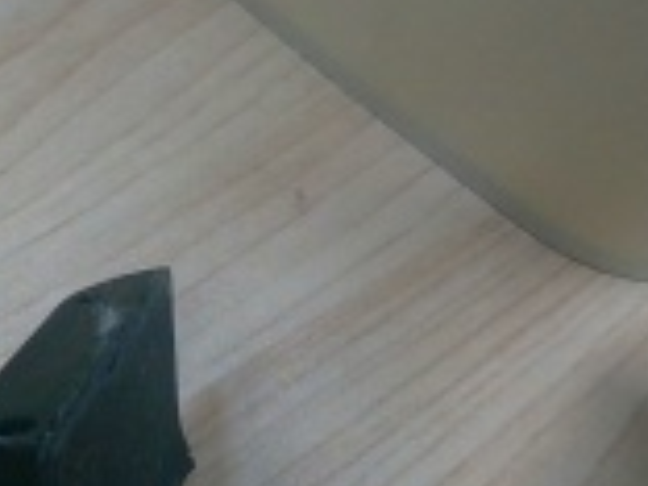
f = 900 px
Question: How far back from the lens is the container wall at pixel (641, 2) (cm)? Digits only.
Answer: 8.8

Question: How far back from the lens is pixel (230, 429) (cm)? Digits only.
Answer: 10.7

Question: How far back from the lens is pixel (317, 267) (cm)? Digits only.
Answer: 11.9

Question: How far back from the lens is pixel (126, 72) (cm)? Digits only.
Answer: 13.9

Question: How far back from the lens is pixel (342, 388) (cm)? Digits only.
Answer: 11.0

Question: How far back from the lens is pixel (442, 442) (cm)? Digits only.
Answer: 10.6

